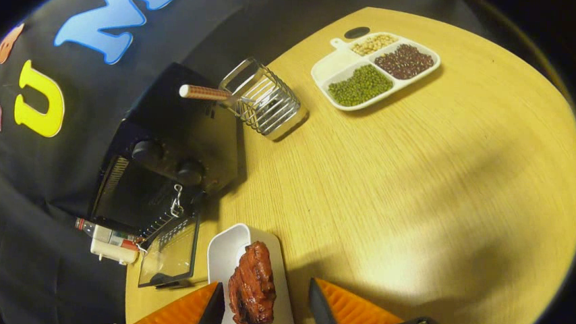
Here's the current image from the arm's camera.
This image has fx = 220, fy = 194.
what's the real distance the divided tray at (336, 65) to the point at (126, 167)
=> Roughly 33.7 cm.
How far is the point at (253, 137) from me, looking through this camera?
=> 34.8 cm.
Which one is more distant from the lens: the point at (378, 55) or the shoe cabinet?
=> I can't spot any shoe cabinet.
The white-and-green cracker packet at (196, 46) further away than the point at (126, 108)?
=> I can't spot any white-and-green cracker packet.
